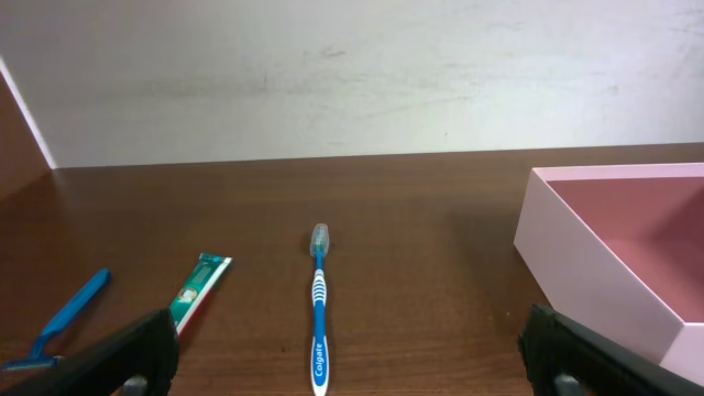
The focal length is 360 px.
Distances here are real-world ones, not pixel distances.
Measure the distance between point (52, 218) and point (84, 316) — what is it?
0.791 feet

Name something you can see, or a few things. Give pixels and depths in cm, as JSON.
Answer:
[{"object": "blue toothbrush", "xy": [320, 314], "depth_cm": 30.8}]

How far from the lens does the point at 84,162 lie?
0.633 meters

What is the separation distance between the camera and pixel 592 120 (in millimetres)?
598

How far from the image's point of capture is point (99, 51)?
21.09 inches

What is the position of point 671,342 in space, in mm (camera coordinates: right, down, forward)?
(175, 79, 194)

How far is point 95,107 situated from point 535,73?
2.339 feet

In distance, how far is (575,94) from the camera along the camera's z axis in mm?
576

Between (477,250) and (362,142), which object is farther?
(362,142)

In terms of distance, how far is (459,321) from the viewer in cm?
30.8

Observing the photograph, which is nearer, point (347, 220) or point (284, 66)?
point (347, 220)

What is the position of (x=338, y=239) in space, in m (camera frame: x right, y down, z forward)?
(-0.017, 0.047, 0.419)

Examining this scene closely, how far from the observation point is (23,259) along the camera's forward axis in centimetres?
40.9

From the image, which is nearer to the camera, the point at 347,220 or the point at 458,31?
the point at 347,220

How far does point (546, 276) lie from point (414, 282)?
0.397 ft

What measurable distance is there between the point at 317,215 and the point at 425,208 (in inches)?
5.57

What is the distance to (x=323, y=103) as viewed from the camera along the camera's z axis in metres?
0.583

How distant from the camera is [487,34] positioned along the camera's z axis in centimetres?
53.2
